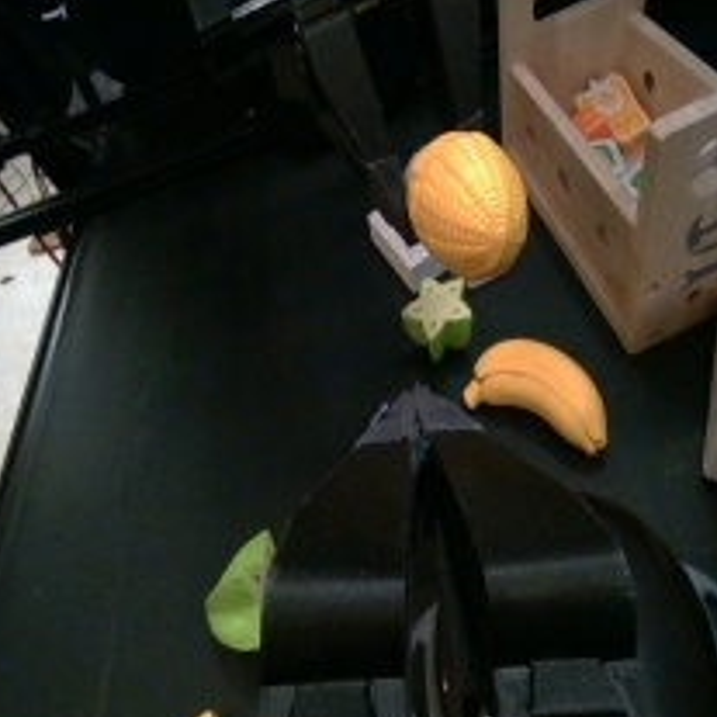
[request] In this image, is the spot at (x=161, y=167) over 300mm away from the camera? (Y/N)
[reply] Y.
[request] Of the spot at (x=185, y=514) and the spot at (x=344, y=656), is the latter farther from the camera? (Y/N)
[reply] N.
[request] Which one is closer up, the spot at (x=576, y=656) or the banana at (x=538, y=393)?
[reply] The spot at (x=576, y=656).
[request] How distant is the spot at (x=161, y=167) from the banana at (x=538, y=393) in millimeters?
[reply] Roughly 479mm.
[request] Order the spot at (x=216, y=316) and the spot at (x=157, y=154) by distance to the camera: which is closest?
[reply] The spot at (x=216, y=316).
[request] Range to the spot at (x=84, y=618) in millimeters?
[reply] Roughly 356mm.
[request] What is the distance between the spot at (x=576, y=656) and the spot at (x=344, y=656), measured point to point in millimeters?
[reply] Roughly 31mm.
[request] What distance separates the spot at (x=185, y=514) from the spot at (x=157, y=154) in millimeters?
[reply] Roughly 397mm.
